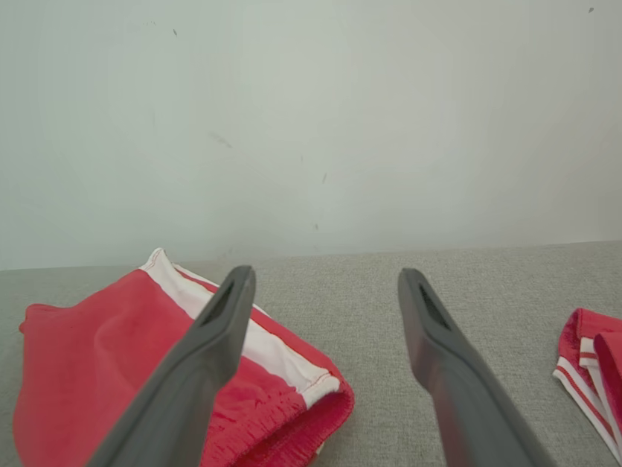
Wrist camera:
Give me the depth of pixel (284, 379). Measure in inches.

8.1

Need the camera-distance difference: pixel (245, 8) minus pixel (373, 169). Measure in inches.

-3.6

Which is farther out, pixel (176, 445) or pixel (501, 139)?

pixel (501, 139)

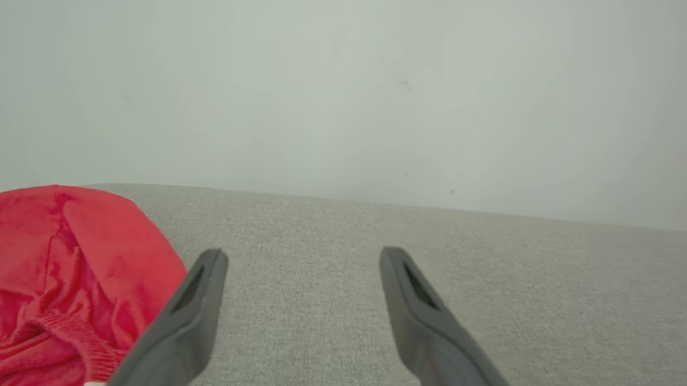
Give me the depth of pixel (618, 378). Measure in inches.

9.0

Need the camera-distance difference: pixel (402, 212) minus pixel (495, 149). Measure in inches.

-10.8

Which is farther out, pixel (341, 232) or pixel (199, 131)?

pixel (199, 131)

